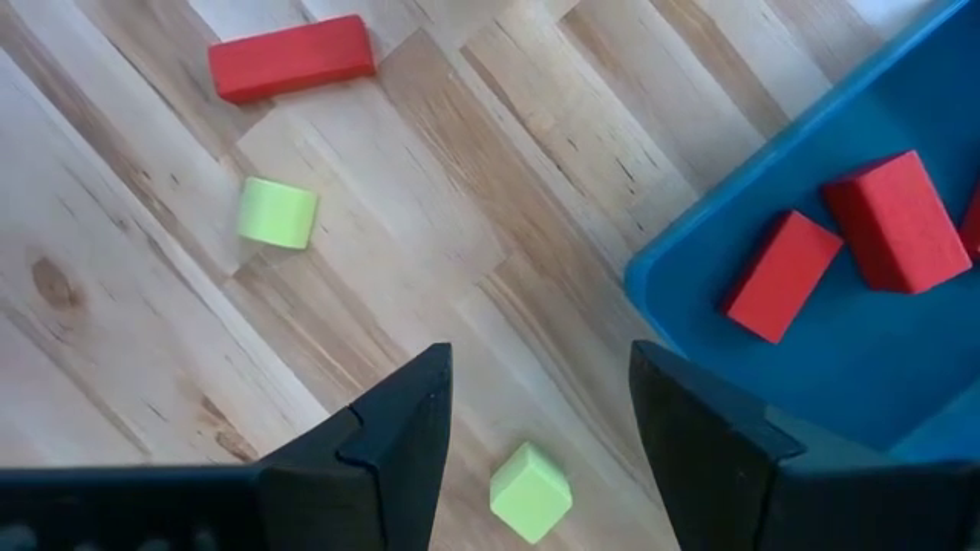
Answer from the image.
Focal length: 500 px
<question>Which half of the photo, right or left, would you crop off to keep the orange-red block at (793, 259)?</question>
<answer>left</answer>
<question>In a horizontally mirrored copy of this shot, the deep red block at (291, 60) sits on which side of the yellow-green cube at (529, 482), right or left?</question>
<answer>right</answer>
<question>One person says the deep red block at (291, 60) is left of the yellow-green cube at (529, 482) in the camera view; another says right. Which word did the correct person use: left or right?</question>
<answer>left</answer>
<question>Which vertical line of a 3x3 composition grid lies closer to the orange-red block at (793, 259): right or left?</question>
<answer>right</answer>
